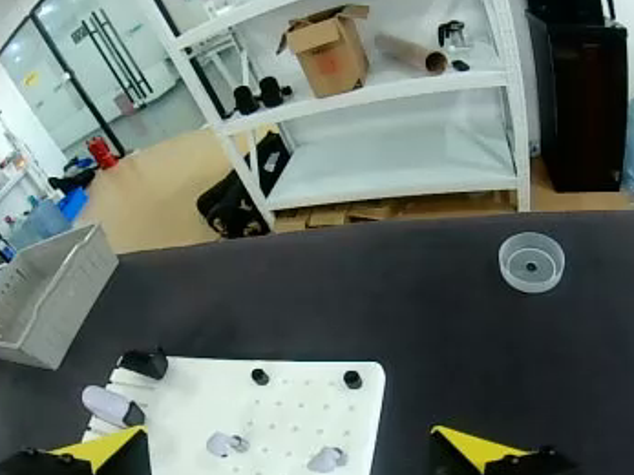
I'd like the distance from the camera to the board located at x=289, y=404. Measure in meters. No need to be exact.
Roughly 0.3 m from the viewpoint.
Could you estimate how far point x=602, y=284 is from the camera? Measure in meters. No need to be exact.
Its depth is about 0.3 m.
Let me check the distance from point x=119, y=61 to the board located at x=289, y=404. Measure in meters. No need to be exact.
About 4.1 m apart.
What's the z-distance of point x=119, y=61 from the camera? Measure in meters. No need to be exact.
It's 3.3 m away.
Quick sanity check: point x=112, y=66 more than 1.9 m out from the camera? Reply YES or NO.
YES
